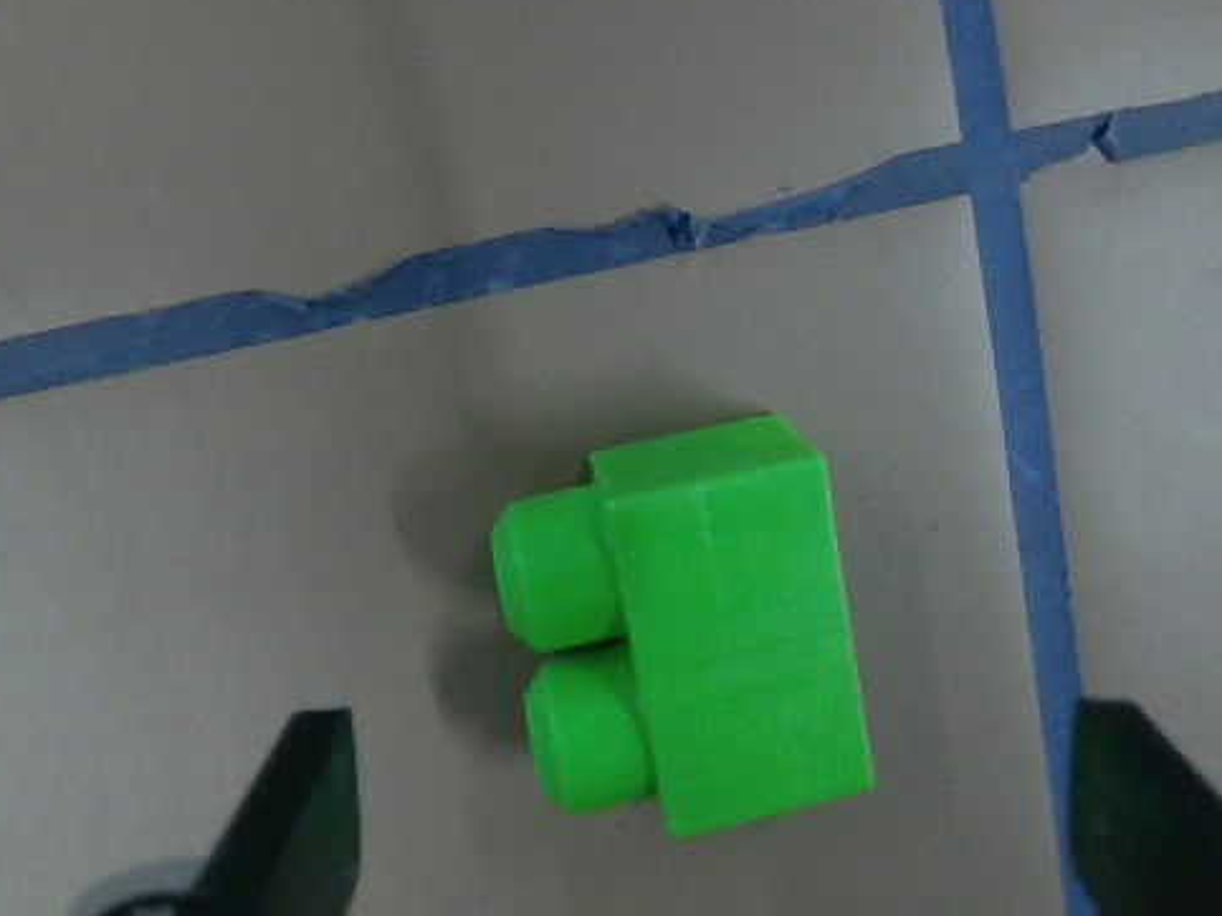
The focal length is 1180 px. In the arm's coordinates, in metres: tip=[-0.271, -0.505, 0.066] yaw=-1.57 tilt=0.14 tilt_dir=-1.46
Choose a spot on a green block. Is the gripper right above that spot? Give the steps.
Green block: at (684, 580)
Spot straight below the gripper: (663, 639)
Gap right in the image ~ 0.004 m
Gap up in the image ~ 0.009 m
Image right, in the arm's axes = (cos(yaw), sin(yaw)) = (cos(-1.57), sin(-1.57)) = (0.001, -1.000)
Image up, in the arm's axes = (-sin(yaw), cos(yaw)) = (1.000, 0.001)
Move = gap right * image right + gap up * image up = 0.004 * (0.001, -1.000) + 0.009 * (1.000, 0.001) = (0.009, -0.004) m
Target = tip + move = (-0.271, -0.505) + (0.009, -0.004) = (-0.262, -0.509) m
Distance to move = sqrt(0.009**2 + (-0.004)**2) = 0.010 m
Lined up (within 0.02 m)? 0.010 < 0.02, so yes
